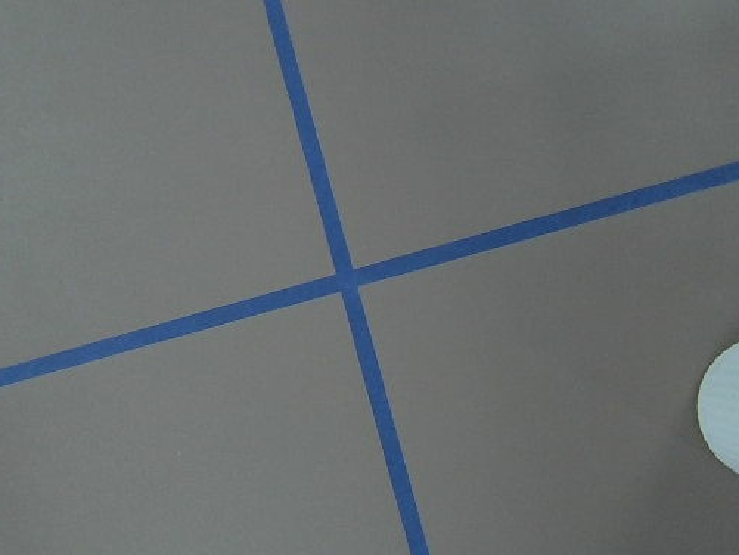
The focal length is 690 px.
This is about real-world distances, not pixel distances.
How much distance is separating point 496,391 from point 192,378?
0.168 m

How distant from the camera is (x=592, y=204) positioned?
38.0 cm

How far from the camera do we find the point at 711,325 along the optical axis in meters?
0.370

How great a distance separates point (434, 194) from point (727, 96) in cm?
16.8

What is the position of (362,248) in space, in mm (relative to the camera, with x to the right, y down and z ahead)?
(-4, -16, 384)

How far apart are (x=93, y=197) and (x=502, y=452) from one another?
271mm

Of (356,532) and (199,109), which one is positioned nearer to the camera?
(356,532)

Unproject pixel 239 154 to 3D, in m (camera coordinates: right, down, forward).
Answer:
(-0.074, -0.070, 0.392)

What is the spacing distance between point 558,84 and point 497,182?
0.210ft

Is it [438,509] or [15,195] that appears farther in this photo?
[15,195]

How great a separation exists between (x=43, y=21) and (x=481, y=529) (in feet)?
1.259

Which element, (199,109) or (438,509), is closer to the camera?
(438,509)

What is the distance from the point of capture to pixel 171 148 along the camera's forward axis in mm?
395

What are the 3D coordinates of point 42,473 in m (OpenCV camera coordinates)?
(-0.185, 0.110, 0.381)

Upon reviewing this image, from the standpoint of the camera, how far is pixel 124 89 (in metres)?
0.399

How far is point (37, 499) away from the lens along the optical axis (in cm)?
38.0

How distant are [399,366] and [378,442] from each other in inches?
1.68

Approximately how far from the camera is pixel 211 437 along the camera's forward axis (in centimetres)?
37.8

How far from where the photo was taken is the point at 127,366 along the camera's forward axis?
0.384m

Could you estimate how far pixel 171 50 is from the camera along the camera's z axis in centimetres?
40.0

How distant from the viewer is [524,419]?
14.60 inches
